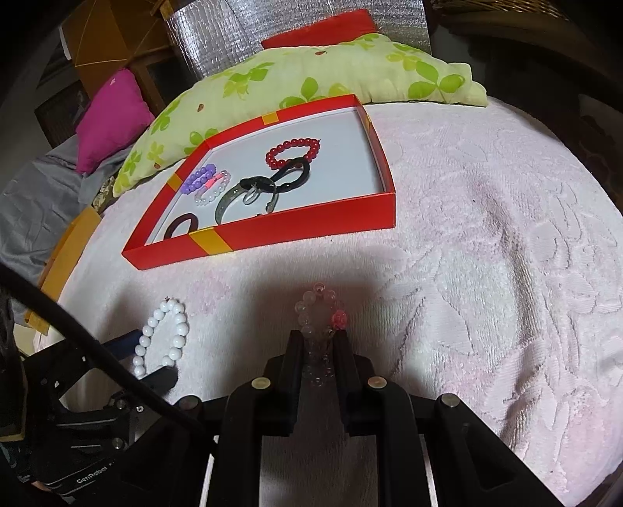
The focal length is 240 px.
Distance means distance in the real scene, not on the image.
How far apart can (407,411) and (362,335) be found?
0.060 metres

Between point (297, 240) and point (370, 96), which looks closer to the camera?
point (297, 240)

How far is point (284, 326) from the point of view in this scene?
0.136 m

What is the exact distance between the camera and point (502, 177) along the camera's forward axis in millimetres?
165

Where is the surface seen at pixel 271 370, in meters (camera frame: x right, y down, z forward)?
(-0.018, 0.038, 0.088)

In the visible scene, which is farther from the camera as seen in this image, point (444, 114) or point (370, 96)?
point (370, 96)

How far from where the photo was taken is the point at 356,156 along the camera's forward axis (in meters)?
0.215

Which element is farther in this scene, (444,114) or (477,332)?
(444,114)

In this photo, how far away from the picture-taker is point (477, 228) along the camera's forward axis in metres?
0.142

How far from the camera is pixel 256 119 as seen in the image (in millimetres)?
319

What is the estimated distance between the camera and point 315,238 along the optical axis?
169mm

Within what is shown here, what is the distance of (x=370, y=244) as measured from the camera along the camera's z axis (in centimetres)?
15.4

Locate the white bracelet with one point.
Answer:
(179, 319)

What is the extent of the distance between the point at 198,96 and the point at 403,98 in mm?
407

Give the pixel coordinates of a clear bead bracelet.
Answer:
(319, 288)

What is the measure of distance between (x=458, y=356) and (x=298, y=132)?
0.313m

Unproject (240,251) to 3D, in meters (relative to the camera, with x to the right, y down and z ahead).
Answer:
(-0.059, -0.018, 0.182)

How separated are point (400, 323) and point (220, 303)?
0.388 ft

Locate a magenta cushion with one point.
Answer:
(113, 116)

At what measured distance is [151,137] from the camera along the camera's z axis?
0.393 metres
